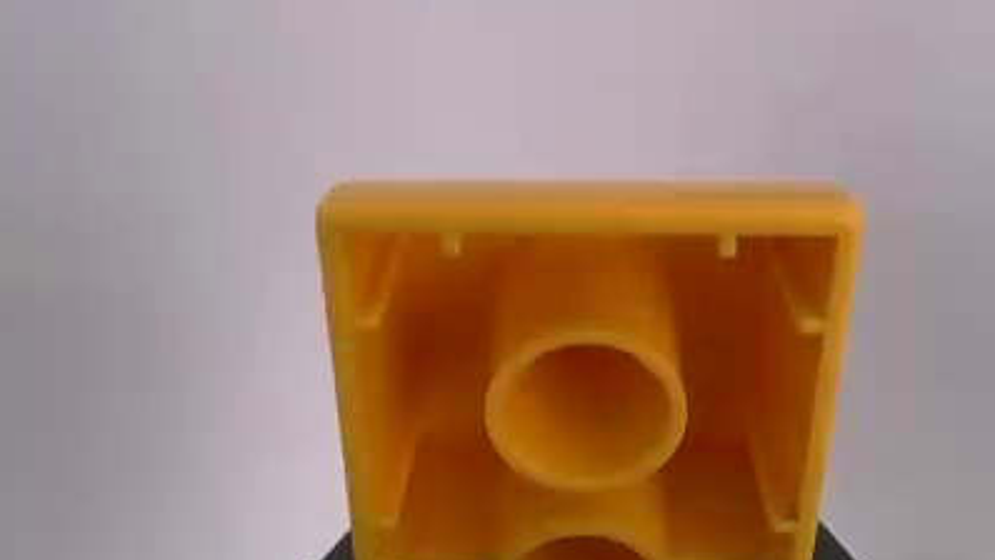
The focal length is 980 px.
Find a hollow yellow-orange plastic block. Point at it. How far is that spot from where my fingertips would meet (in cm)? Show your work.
Where the fingertips would meet: at (581, 556), depth ≈ 9.5 cm
Hollow yellow-orange plastic block: at (586, 368), depth ≈ 7.9 cm
Forward = object depth - fingertip depth = 7.9 - 9.5 = -1.6 cm
Right of the fingertips ≈ 0.0 cm
Down from the fingertips ≈ -2.1 cm
Distance = sqrt(forward^2 + right^2 + down^2) = sqrt((-1.6)^2 + 0.0^2 + (-2.1)^2) = 2.6 cm
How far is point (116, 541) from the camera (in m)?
0.233
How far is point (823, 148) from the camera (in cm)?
34.5
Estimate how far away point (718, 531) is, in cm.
7.7
